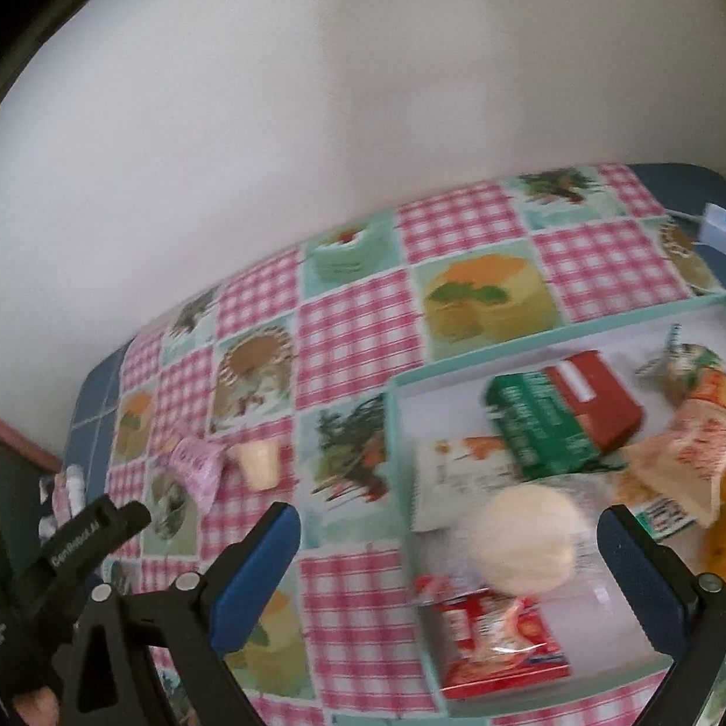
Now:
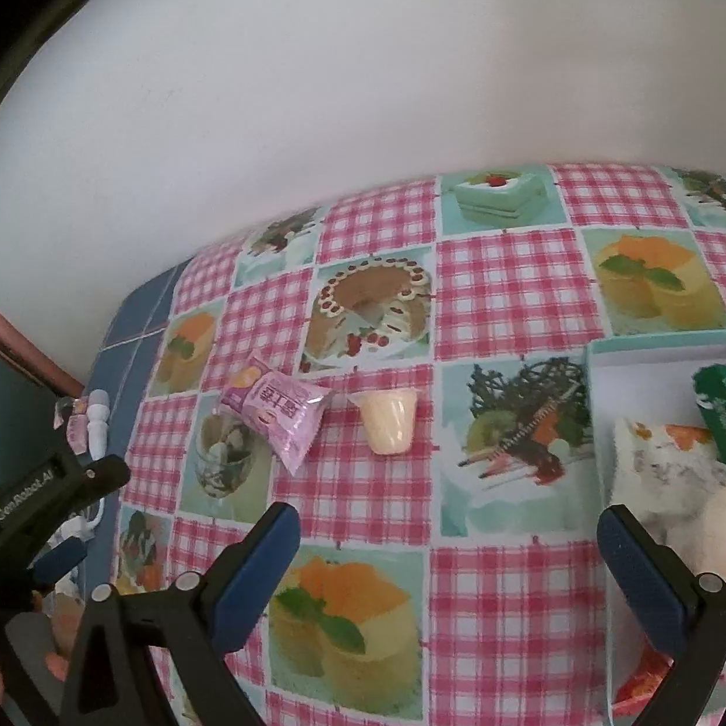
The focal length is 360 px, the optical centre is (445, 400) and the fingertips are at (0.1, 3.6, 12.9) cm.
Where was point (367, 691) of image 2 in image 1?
[277, 678]
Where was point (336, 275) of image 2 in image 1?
[229, 348]
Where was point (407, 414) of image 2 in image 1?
[269, 458]
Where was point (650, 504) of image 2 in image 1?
[447, 512]
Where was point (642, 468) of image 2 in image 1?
[443, 480]
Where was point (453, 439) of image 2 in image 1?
[308, 472]
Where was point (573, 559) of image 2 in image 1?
[399, 561]
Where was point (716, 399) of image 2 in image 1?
[505, 408]
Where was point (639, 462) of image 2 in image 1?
[441, 475]
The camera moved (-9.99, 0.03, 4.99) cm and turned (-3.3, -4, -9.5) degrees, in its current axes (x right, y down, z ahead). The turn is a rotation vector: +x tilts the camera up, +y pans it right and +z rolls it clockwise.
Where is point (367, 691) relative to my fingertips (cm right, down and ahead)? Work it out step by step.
Match in image 1: (277, 678)
Lens distortion: too large to triangulate
Estimated depth: about 16.1 cm
Right of the camera: about -4.7 cm
Down from the camera: about 17.7 cm
Offset = (right, down, depth) - fingertips = (-4.7, 17.7, 16.1) - (0.1, 3.6, 12.9) = (-4.8, 14.1, 3.2) cm
Would the fingertips close on that exact spot? no
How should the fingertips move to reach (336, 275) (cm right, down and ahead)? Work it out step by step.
Match in image 1: (229, 348)
Lens distortion: too large to triangulate
Estimated depth: about 30.3 cm
Right of the camera: about -10.0 cm
Down from the camera: about -11.4 cm
Offset = (right, down, depth) - fingertips = (-10.0, -11.4, 30.3) - (0.1, 3.6, 12.9) = (-10.1, -15.0, 17.4) cm
Would the fingertips close on that exact spot? no
